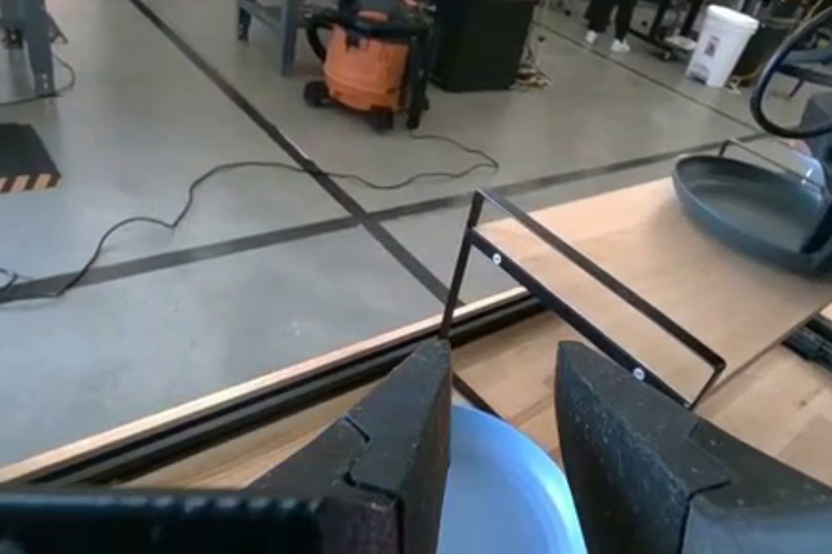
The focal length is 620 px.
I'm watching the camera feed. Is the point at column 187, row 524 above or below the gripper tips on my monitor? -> Below
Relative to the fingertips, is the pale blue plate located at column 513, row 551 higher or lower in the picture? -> Lower
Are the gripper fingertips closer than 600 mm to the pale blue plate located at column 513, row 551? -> Yes
